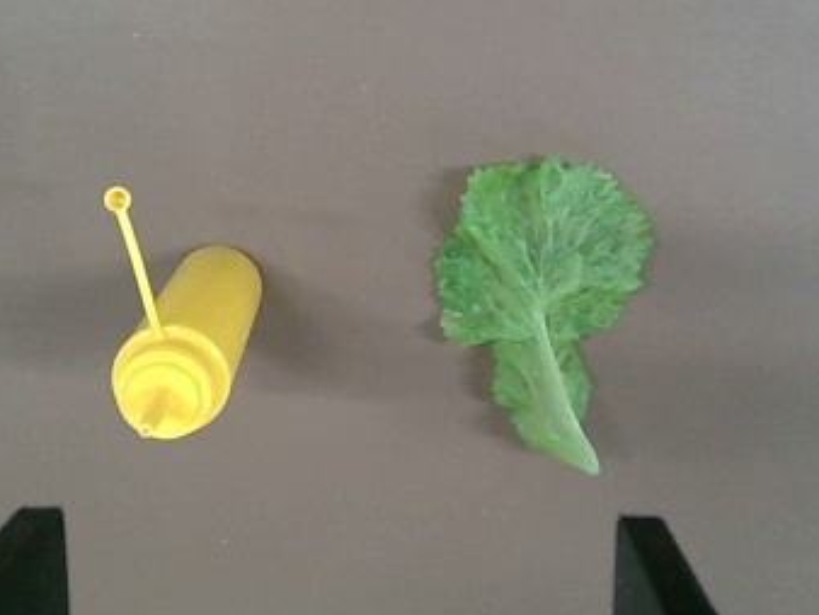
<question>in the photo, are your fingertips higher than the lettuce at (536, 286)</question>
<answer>No</answer>
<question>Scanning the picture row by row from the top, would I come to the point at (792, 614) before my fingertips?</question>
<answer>No</answer>
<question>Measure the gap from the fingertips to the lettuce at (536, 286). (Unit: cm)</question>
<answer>Approximately 34.7 cm</answer>
